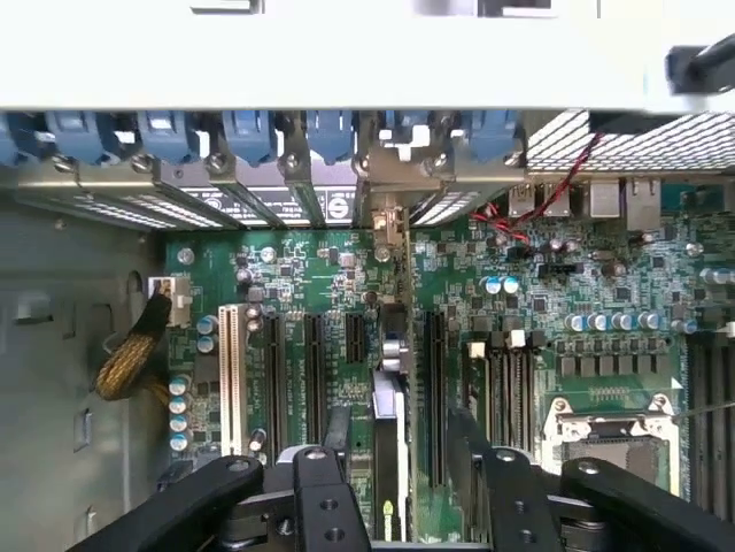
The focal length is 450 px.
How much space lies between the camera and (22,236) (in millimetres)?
138

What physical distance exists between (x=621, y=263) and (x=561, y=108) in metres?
0.18

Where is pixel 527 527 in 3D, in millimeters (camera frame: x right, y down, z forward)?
(27, 42, 76)

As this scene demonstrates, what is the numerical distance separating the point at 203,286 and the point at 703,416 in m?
0.27

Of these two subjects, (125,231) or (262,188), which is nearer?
(262,188)

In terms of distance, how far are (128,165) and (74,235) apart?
0.06 metres

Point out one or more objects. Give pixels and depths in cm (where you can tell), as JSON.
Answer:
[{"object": "motherboard", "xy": [550, 312], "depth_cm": 23.8}, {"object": "gpu", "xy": [394, 380]}]

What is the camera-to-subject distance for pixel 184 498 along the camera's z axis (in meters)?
0.09

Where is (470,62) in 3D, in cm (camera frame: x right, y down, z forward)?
(1.9, -4.0, 8.3)

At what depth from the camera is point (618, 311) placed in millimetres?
240

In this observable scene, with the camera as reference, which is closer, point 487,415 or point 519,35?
point 519,35

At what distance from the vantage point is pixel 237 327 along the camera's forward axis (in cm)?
21.9

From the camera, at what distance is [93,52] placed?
0.08 m

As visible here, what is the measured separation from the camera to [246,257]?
231 mm

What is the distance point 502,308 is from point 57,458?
0.20 metres

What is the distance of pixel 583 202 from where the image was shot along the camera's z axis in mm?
217

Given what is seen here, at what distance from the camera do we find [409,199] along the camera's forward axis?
0.493 feet
